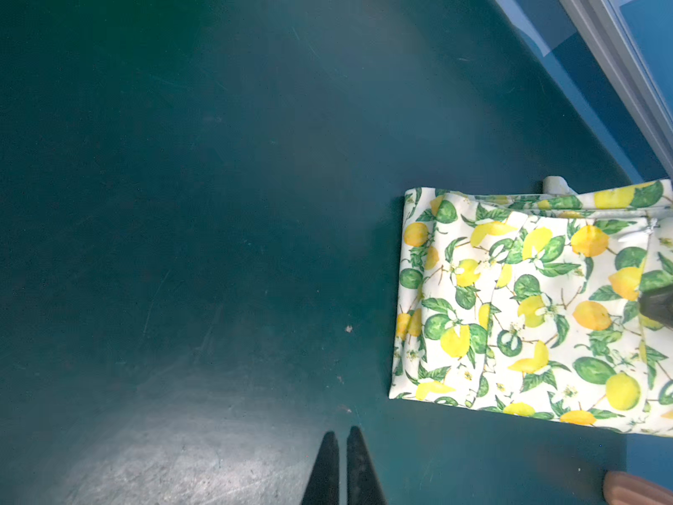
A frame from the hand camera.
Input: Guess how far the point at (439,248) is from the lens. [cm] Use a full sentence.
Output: The point at (439,248) sits 23 centimetres from the camera.
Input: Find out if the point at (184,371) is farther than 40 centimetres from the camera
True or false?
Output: False
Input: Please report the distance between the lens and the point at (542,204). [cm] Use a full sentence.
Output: The point at (542,204) lies at roughly 23 centimetres from the camera.
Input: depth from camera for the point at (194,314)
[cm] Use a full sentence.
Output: The z-distance from the camera to the point at (194,314) is 18 centimetres.
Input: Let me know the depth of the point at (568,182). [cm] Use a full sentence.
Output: The point at (568,182) is at a depth of 43 centimetres.
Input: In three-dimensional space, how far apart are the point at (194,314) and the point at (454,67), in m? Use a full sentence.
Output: Between the point at (194,314) and the point at (454,67), the distance is 0.35 metres.
